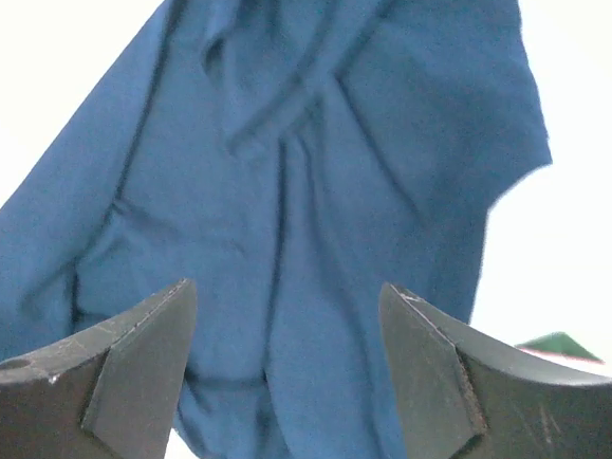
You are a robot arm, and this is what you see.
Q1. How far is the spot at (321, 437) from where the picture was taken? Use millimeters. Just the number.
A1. 308

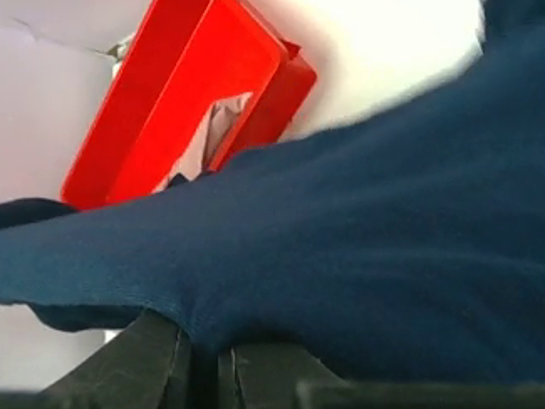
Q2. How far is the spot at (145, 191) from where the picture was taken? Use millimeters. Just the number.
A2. 979

